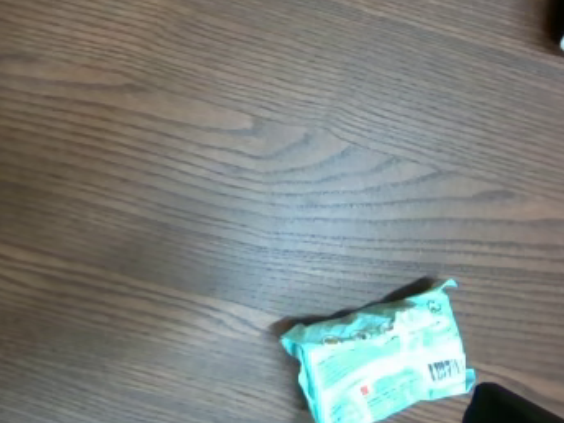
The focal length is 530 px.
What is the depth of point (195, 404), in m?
0.352
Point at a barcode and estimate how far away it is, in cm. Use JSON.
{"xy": [445, 369], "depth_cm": 34.3}
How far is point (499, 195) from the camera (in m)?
0.367
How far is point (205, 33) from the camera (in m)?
0.352
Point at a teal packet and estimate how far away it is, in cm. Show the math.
Pixel: (382, 354)
Endpoints: (363, 309), (393, 411)
Size in the image = sqrt((393 - 363)**2 + (411 - 309)**2) = 106 px
Actual size ~ 6.8 cm
Depth = focal length * actual size / size in the image = 530 * 6.8 / 106 = 34.0 cm
